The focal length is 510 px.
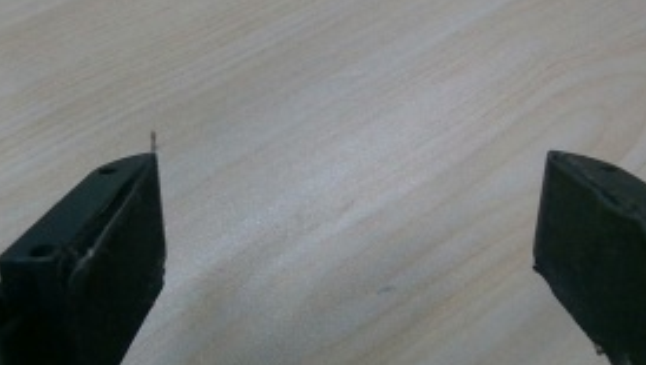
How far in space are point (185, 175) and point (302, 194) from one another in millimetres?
32

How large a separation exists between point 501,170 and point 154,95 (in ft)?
0.33

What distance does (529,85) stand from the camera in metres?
0.15

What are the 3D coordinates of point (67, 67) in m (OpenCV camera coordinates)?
(-0.076, -0.034, 0.147)

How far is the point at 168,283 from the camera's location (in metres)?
0.12

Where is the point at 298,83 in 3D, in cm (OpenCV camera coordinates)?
(-0.7, -2.9, 15.0)

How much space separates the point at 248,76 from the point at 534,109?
3.34 inches

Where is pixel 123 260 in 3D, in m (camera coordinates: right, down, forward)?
(-0.030, 0.012, 0.077)

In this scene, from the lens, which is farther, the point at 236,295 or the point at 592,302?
the point at 236,295

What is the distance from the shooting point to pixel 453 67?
156mm

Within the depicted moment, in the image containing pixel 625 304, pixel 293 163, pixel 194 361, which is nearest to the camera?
pixel 625 304

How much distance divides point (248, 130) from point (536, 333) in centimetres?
8.8

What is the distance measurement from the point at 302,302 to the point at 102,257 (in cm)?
6.1

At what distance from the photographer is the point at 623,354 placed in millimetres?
74

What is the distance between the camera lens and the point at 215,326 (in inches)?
4.70

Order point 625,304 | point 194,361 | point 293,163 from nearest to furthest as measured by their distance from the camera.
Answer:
point 625,304 < point 194,361 < point 293,163

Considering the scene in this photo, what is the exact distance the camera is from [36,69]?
0.480 feet

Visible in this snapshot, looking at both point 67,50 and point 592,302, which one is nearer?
point 592,302

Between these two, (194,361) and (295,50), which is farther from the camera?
(295,50)

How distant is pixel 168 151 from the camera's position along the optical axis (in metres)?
0.14

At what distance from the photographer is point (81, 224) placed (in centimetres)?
6.9

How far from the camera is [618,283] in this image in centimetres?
7.4

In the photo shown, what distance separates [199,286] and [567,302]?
79 mm
